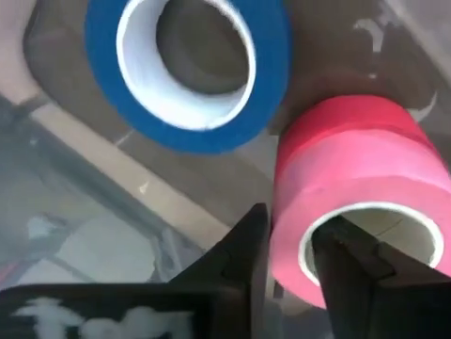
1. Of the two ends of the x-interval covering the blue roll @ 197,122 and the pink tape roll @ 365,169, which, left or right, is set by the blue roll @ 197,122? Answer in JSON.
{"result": "left"}
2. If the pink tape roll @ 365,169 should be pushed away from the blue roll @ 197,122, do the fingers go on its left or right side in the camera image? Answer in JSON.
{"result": "left"}
